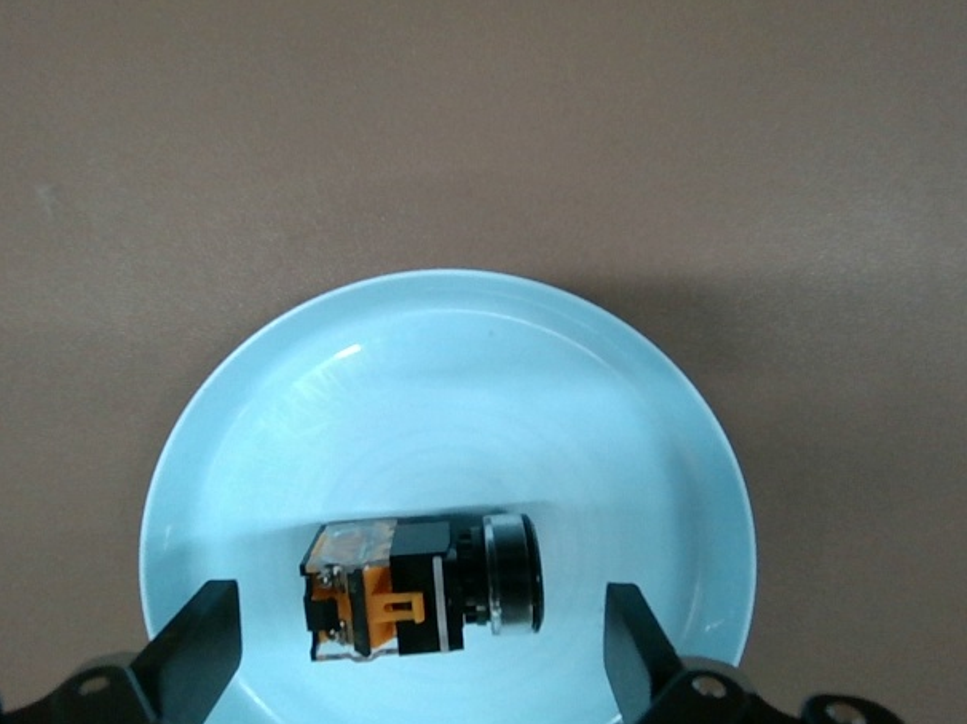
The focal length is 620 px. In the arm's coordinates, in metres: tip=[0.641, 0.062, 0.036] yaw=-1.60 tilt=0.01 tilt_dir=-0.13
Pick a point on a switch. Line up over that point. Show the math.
Switch: pixel (422, 587)
Going straight down, the gripper lands at: (422, 614)
Error right in the image ≈ 0.000 m
Error up in the image ≈ 0.007 m
Image right, in the arm's axes = (cos(yaw), sin(yaw)) = (cos(-1.60), sin(-1.60)) = (-0.029, -1.000)
Image up, in the arm's axes = (-sin(yaw), cos(yaw)) = (1.000, -0.029)
Move = error right × image right + error up × image up = 0.000 × (-0.029, -1.000) + 0.007 × (1.000, -0.029) = (0.007, 0.000) m
Goal = tip + move = (0.641, 0.062) + (0.007, 0.000) = (0.648, 0.062) m
Length of the move = √(0.007² + 0.000²) = 0.007 m
Lined up to begin with (within 0.02 m)? 0.007 < 0.02, so yes
